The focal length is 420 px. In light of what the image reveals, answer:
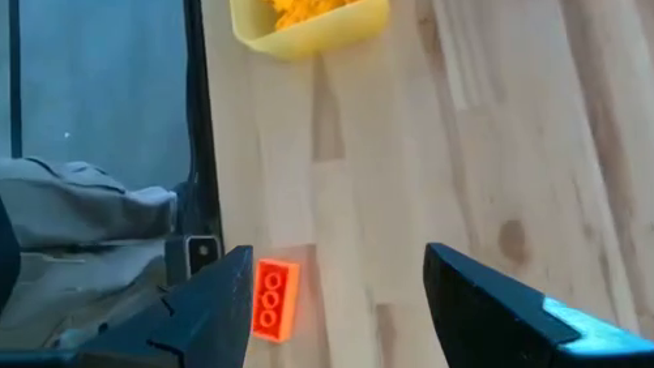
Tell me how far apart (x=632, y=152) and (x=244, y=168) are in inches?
12.03

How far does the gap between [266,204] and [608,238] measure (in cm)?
26.6

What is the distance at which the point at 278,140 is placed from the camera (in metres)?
0.39

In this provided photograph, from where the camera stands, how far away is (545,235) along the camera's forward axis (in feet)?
1.03

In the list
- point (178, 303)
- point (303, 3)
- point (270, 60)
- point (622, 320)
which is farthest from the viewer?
point (270, 60)

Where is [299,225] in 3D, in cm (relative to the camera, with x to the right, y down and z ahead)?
(-2.5, 3.7, 37.6)

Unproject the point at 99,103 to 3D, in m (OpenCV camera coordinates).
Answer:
(-0.877, -0.310, 1.577)

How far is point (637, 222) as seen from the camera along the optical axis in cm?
29.6

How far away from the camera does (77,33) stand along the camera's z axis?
1665 mm

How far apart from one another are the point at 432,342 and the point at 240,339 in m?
0.27

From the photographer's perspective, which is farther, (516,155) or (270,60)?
(270,60)

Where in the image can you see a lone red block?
[273, 299]

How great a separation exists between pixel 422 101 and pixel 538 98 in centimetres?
8.5

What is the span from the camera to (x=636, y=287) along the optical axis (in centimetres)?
29.2

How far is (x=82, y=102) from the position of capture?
63.36 inches

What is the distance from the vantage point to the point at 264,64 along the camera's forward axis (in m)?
0.41

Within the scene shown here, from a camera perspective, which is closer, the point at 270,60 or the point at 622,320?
the point at 622,320

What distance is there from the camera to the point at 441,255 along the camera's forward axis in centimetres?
9.8
